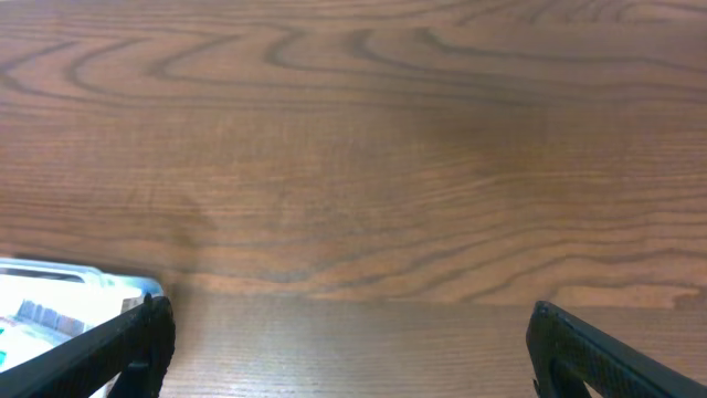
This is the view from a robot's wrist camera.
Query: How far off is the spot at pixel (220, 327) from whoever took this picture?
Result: about 33.6 cm
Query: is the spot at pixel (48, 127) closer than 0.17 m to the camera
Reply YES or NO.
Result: NO
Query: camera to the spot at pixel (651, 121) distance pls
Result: about 34.5 cm
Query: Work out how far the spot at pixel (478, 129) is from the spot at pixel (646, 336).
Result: about 23.1 cm
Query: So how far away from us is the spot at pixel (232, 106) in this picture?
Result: about 38.7 cm
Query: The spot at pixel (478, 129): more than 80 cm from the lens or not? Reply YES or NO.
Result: NO
